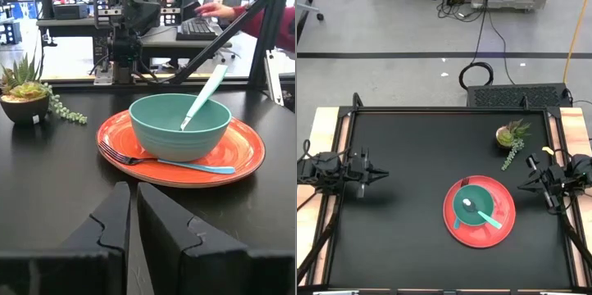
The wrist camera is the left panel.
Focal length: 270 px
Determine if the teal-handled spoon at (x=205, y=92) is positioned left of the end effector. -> No.
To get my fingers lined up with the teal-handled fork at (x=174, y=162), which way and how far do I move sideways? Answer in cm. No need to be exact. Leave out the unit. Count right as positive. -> 9
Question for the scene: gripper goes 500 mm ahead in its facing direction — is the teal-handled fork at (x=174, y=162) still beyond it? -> No.
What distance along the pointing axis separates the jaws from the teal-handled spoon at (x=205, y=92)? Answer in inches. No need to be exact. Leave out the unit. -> 14
